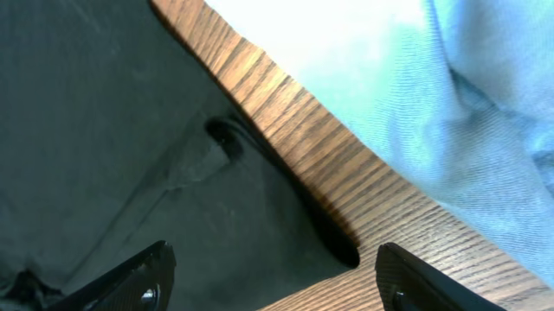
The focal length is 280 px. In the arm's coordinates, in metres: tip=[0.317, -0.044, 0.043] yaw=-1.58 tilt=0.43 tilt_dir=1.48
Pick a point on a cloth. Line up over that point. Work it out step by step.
Cloth: at (428, 70)
Where the gripper would land: (319, 187)
Error right in the picture: about 0.035 m
Error up in the picture: about 0.060 m
Picture right, in the arm's axes = (cos(yaw), sin(yaw)) = (cos(-1.58), sin(-1.58)) = (-0.009, -1.000)
Picture up, in the arm's axes = (-sin(yaw), cos(yaw)) = (1.000, -0.009)
Move = error right * picture right + error up * picture up = 0.035 * (-0.009, -1.000) + 0.060 * (1.000, -0.009) = (0.060, -0.036) m
Goal = tip + move = (0.317, -0.044) + (0.060, -0.036) = (0.377, -0.080) m
Distance to move = sqrt(0.060^2 + (-0.036)^2) = 0.070 m
Lined up before moving (within 0.02 m)? 0.070 >= 0.02, so no
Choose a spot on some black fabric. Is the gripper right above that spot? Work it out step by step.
Black fabric: at (139, 164)
Where the gripper would land: (319, 187)
Error right in the picture: about -0.131 m
Error up in the picture: about -0.014 m (measured in the arm's xy plane; from this camera angle, the point appears above the landing spot)
Picture right, in the arm's axes = (cos(yaw), sin(yaw)) = (cos(-1.58), sin(-1.58)) = (-0.009, -1.000)
Picture up, in the arm's axes = (-sin(yaw), cos(yaw)) = (1.000, -0.009)
Move = error right * picture right + error up * picture up = -0.131 * (-0.009, -1.000) + (-0.014) * (1.000, -0.009) = (-0.013, 0.131) m
Goal = tip + move = (0.317, -0.044) + (-0.013, 0.131) = (0.304, 0.087) m
Distance to move = sqrt((-0.013)^2 + 0.131^2) = 0.132 m
Lined up (within 0.02 m)? 0.132 >= 0.02, so no
